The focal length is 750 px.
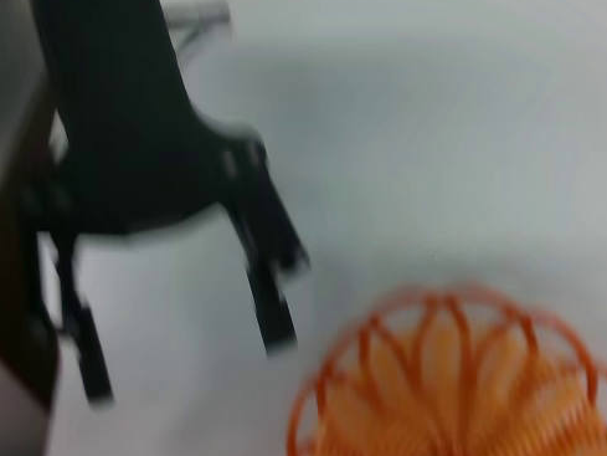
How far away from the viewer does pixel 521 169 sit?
14.08 inches

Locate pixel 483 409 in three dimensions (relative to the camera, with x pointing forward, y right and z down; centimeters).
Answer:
(28.8, 6.9, 6.9)

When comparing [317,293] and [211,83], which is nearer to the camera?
[317,293]

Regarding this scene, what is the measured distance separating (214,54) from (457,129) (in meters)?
0.14

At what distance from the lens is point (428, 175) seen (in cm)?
36.1

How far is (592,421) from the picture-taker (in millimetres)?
271

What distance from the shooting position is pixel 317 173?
369 mm

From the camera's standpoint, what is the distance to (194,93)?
1.330ft

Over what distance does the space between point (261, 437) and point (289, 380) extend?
2.6 cm

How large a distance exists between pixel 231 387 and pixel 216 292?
0.04 metres

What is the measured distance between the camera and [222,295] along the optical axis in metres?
0.34

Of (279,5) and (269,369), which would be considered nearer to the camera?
(269,369)

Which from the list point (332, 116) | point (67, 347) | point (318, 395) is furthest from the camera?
point (332, 116)

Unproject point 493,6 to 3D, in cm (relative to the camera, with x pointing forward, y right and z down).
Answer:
(41.7, 10.6, -12.4)

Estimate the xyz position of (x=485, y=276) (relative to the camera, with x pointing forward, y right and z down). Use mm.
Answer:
(329, 80, 21)

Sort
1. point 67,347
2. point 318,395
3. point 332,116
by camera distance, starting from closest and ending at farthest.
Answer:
point 318,395 → point 67,347 → point 332,116

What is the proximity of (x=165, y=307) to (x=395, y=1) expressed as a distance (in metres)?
0.22

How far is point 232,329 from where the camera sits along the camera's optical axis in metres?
0.33

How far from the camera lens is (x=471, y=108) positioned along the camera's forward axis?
38.0 cm

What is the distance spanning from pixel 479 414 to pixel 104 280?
0.579 ft

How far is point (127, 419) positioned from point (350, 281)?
0.360 feet

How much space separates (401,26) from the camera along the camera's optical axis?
0.42 m

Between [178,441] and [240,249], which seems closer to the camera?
[178,441]
